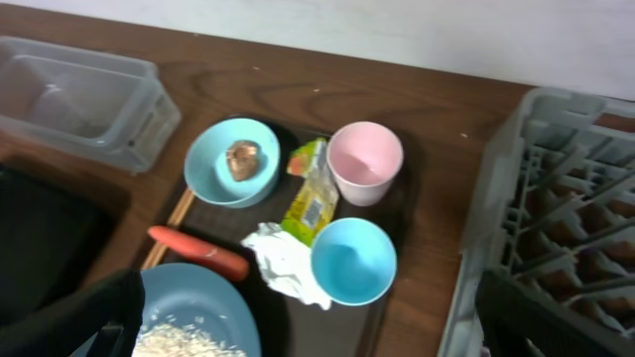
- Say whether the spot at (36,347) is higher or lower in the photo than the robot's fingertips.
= lower
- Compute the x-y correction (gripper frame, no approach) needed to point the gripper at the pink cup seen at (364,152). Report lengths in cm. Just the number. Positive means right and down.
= (6, 6)
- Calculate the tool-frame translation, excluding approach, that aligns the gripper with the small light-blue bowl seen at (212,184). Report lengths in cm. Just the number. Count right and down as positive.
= (-13, 11)
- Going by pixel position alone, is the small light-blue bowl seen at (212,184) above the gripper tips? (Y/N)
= Y
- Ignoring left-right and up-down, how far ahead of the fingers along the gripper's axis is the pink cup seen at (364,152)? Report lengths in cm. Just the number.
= 27
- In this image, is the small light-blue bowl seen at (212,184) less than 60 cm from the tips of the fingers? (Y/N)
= Y
